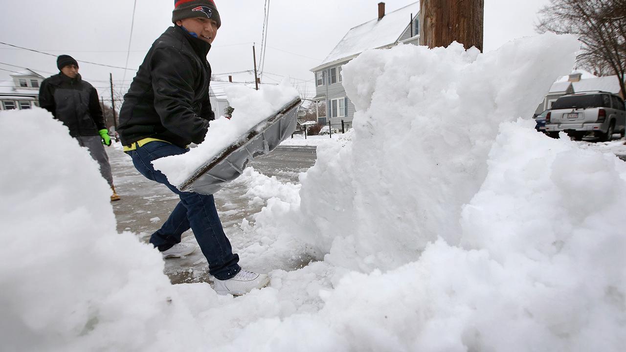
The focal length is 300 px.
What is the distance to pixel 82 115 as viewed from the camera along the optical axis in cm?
415

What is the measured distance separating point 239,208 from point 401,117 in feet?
9.17

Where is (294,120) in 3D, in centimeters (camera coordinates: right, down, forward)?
(-13, -39, 204)

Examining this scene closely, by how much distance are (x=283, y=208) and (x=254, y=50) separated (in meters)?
25.7

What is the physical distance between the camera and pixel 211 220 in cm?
203

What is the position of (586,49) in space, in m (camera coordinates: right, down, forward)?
(13.40, -6.21, 14.46)

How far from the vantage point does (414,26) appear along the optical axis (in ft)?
69.4

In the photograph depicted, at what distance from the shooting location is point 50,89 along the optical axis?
3918mm

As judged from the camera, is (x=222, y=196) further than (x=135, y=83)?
Yes

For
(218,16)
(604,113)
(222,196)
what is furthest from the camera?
(604,113)

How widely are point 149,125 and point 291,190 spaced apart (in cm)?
244

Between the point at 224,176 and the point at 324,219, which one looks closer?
the point at 224,176

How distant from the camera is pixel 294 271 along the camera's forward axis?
7.16ft

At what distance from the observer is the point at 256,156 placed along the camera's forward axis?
2.09m

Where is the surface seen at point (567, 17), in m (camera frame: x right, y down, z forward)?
(12.33, -7.66, 14.30)

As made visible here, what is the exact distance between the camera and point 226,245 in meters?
2.10

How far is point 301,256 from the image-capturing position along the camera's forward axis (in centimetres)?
250

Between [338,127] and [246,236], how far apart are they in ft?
75.9

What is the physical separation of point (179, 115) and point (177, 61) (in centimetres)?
36

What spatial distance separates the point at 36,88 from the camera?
139ft

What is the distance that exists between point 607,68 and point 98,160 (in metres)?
26.6

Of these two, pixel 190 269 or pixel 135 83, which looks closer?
pixel 135 83

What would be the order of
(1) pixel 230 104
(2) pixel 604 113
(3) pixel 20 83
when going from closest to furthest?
(1) pixel 230 104
(2) pixel 604 113
(3) pixel 20 83
